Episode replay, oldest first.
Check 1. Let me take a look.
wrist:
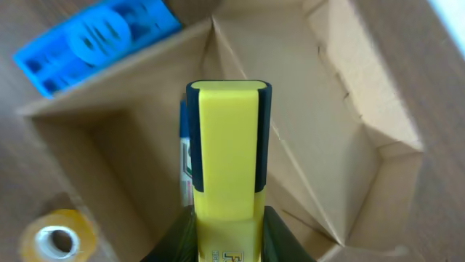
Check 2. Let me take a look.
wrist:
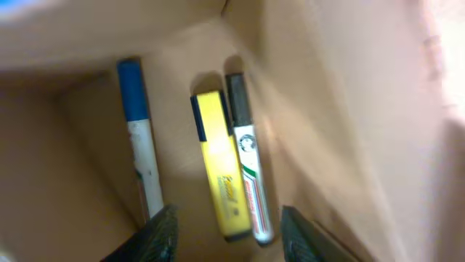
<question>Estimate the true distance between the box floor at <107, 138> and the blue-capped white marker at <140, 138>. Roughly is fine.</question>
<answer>Roughly 3 centimeters</answer>
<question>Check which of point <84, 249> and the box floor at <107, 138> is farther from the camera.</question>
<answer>The box floor at <107, 138></answer>
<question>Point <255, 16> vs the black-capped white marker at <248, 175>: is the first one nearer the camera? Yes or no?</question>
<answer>Yes</answer>
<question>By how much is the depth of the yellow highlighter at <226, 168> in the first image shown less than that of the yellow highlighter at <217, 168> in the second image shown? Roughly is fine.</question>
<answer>10 centimeters</answer>
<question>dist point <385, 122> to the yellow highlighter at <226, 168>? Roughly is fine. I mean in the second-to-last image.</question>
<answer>Roughly 24 centimeters</answer>
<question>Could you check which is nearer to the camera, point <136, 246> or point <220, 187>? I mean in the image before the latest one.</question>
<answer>Point <220, 187></answer>
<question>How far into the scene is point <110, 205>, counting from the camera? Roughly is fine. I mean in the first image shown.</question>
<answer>Roughly 19 centimeters</answer>
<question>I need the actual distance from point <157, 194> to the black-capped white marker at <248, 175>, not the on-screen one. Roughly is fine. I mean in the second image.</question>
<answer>Roughly 7 centimeters</answer>
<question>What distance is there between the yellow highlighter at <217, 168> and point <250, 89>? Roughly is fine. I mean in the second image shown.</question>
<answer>Roughly 7 centimeters</answer>
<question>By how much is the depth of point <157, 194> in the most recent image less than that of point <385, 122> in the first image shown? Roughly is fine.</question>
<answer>8 centimeters</answer>
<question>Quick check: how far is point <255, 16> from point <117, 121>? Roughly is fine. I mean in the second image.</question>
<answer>Roughly 12 centimeters</answer>
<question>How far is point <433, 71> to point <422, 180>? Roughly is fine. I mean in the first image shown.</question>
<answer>Roughly 16 centimeters</answer>
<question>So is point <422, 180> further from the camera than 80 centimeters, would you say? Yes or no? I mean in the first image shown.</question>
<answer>No</answer>
